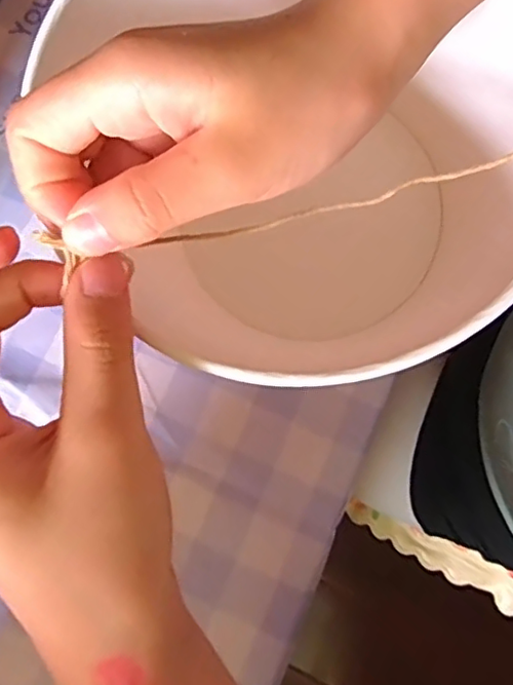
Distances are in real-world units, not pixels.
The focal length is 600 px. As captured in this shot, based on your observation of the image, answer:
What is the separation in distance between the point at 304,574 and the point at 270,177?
20.8 cm

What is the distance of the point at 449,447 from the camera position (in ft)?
1.40

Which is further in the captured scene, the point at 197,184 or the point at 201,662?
the point at 201,662

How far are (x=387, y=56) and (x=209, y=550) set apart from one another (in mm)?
231

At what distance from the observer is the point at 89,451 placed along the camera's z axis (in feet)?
0.47

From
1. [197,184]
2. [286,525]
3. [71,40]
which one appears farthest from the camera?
[286,525]

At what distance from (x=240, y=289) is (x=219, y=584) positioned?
130 millimetres

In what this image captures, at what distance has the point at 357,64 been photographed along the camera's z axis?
0.434ft

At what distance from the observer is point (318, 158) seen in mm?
140

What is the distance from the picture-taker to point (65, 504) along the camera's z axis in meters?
0.14

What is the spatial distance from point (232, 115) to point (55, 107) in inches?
1.60

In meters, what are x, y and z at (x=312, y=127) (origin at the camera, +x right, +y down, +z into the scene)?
(0.013, -0.051, 0.134)

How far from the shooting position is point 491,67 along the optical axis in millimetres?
199

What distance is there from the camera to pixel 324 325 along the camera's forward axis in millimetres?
286

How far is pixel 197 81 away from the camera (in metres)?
0.13

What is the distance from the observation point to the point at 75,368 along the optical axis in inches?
6.01

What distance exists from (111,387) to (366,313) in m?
0.16

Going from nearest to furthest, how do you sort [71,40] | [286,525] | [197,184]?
[197,184] < [71,40] < [286,525]

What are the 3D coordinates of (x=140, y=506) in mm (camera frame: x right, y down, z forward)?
(-26, 36, 151)

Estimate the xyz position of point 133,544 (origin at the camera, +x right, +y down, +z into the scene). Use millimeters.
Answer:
(-27, 43, 149)

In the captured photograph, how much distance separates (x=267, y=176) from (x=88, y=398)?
66 millimetres

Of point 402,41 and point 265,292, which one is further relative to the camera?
point 265,292
